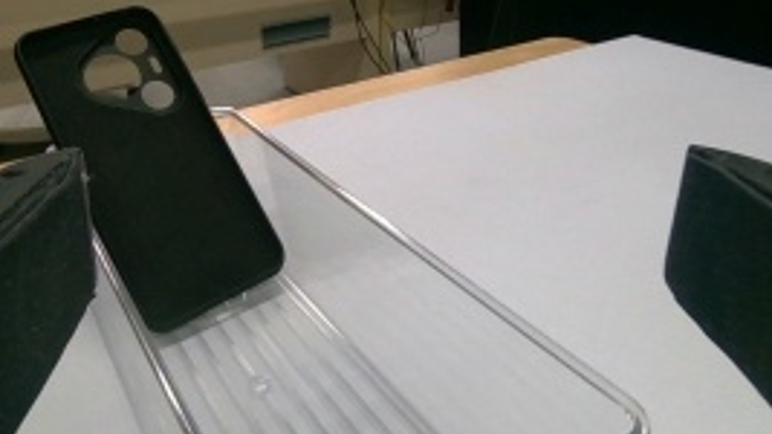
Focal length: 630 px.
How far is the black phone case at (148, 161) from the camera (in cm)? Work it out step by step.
Physical size ≈ 16.5 cm
Endpoints: (74, 22), (222, 301)
Size in pixels = sqrt((222 - 74)^2 + (301 - 22)^2) = 316 px
Distance from the camera = focal length * physical size / size in pixels = 630 * 16.5 / 316 = 32.9 cm
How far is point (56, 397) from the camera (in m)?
0.261
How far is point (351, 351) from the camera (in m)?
0.276
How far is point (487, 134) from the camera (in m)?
0.484
